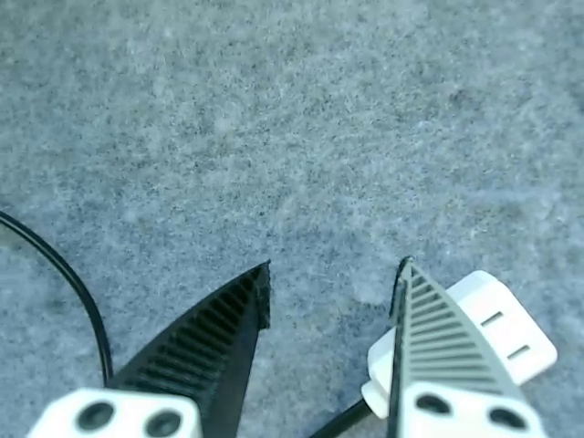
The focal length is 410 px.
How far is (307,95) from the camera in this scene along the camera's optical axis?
0.15 meters

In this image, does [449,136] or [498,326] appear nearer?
[498,326]

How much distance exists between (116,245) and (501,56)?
152mm

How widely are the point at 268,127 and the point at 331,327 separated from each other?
75mm

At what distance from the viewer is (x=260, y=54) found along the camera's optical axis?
0.15 meters

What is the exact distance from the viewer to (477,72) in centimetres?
14.0

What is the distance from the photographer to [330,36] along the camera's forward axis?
14.7 cm

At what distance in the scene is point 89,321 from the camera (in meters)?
0.16

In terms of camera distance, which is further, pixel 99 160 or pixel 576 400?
pixel 99 160

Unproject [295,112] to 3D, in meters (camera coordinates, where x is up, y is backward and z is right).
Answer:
(0.038, -0.148, 0.002)

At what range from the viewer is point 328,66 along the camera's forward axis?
0.481ft

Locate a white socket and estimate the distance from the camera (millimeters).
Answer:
[497, 319], 120 millimeters

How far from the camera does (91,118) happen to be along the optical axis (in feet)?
0.52

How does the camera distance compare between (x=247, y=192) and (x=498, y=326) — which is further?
(x=247, y=192)

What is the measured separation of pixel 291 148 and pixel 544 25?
93mm

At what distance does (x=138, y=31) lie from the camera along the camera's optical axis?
15.6 cm

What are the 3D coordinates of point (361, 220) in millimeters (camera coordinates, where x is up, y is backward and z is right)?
(0, -144, 25)

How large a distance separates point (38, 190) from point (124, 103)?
48mm
